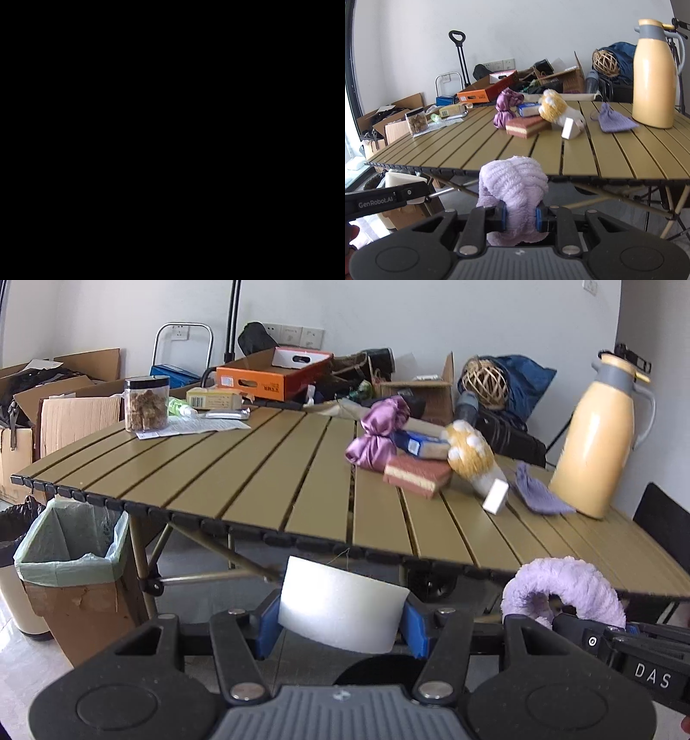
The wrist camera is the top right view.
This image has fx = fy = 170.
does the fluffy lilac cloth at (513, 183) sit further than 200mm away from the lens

nope

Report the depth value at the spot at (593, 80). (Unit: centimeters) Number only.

80.6

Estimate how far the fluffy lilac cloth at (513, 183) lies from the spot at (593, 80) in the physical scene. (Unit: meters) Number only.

0.869

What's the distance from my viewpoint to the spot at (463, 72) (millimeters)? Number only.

1115

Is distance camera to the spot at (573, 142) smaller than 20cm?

nope

